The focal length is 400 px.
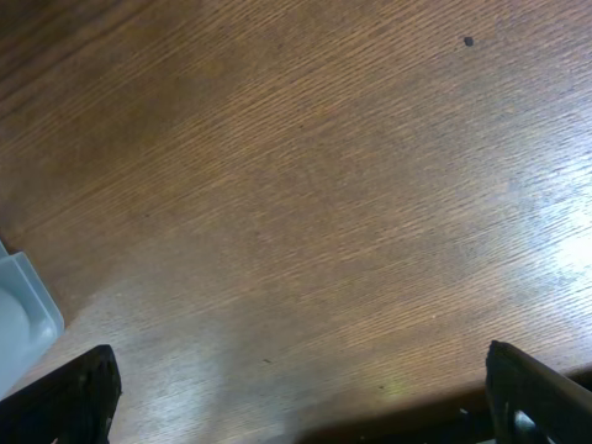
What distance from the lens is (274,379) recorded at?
29.1 centimetres

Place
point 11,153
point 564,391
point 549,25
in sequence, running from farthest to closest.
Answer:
1. point 11,153
2. point 549,25
3. point 564,391

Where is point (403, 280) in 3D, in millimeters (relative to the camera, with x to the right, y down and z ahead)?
(67, 36, 249)

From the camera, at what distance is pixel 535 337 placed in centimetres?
24.8

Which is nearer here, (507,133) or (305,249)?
(507,133)

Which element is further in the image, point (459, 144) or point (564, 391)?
point (459, 144)

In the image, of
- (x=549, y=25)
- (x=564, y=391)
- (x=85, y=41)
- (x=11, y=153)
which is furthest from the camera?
(x=11, y=153)

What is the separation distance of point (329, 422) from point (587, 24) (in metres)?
0.289

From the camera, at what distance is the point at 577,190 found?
0.216 metres

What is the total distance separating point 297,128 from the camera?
229mm

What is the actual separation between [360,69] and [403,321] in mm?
156

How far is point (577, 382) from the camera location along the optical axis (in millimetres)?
253

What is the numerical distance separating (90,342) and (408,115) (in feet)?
0.924

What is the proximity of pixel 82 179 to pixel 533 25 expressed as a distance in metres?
0.274

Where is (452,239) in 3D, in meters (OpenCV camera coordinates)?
(0.092, 0.011, 0.236)

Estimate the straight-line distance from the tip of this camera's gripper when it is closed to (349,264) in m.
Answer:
0.160

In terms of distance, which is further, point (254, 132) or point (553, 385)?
point (254, 132)

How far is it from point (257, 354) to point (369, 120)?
178mm

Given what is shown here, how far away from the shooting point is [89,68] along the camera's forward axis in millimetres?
236

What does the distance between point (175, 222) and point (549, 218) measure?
224mm

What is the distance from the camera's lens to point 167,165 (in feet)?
0.816

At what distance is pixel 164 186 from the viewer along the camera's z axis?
25.4 centimetres

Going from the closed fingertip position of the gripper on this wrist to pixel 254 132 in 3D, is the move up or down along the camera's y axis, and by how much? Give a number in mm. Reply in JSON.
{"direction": "up", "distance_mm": 87}

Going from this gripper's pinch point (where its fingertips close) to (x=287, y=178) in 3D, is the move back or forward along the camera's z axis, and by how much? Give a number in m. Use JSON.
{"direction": "forward", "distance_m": 0.144}

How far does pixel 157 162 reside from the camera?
0.817 feet

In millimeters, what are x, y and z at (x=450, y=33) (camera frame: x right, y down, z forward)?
(78, -95, 201)

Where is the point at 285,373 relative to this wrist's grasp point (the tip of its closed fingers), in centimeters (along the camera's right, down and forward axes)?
(-0.7, 7.4, 19.2)
